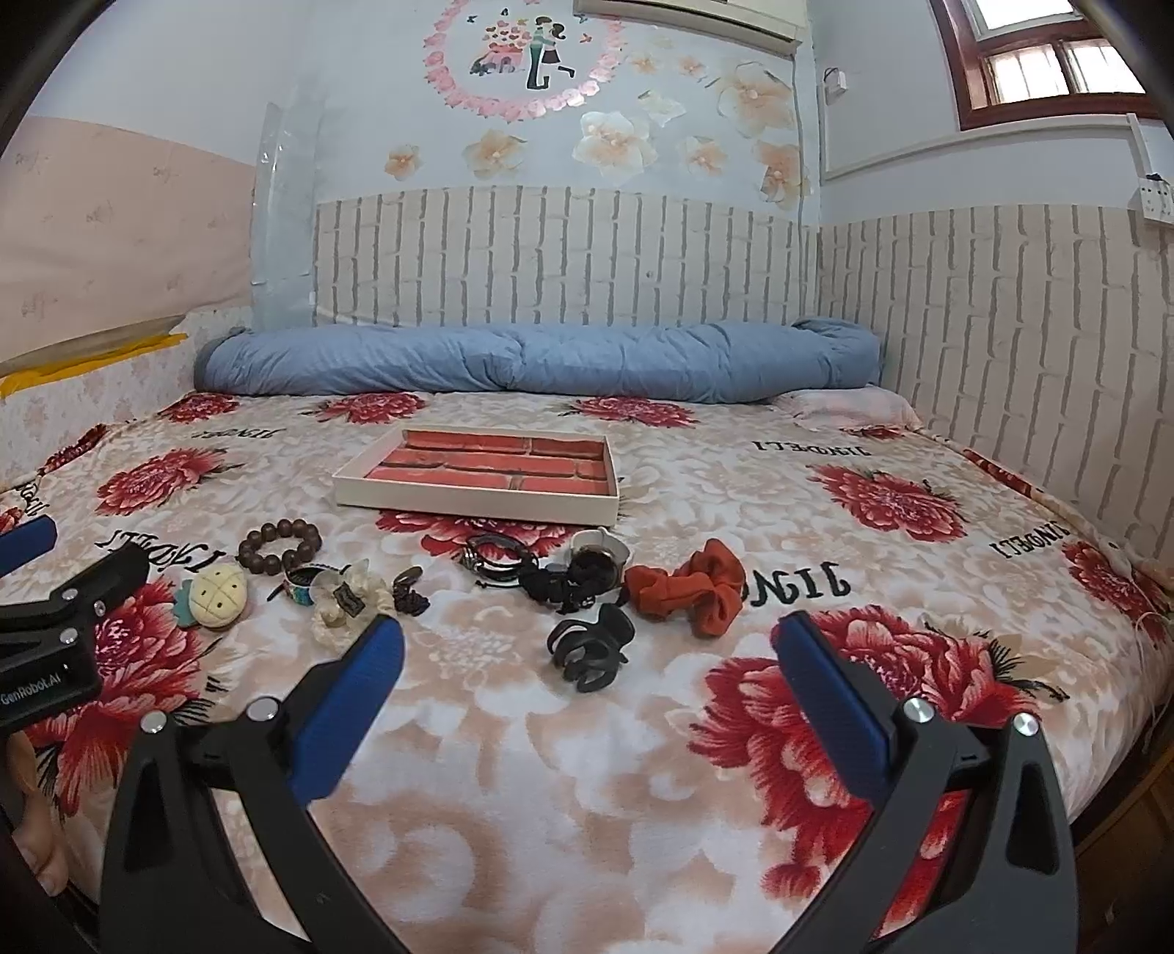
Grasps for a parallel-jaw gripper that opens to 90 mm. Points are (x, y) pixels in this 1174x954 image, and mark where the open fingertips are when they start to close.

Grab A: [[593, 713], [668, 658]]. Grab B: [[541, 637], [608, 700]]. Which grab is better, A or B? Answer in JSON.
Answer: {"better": "B", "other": "misses"}

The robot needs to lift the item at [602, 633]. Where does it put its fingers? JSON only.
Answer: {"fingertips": [[532, 649], [646, 657]]}

